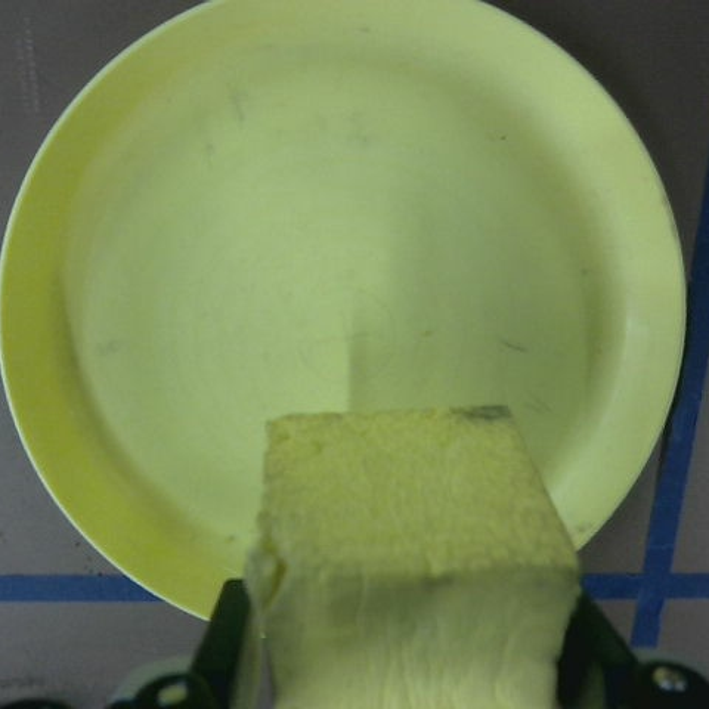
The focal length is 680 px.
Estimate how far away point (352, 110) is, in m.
0.18
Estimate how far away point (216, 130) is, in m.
0.18
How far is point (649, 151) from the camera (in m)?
0.19
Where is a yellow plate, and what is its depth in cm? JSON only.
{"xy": [305, 206], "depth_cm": 18.9}
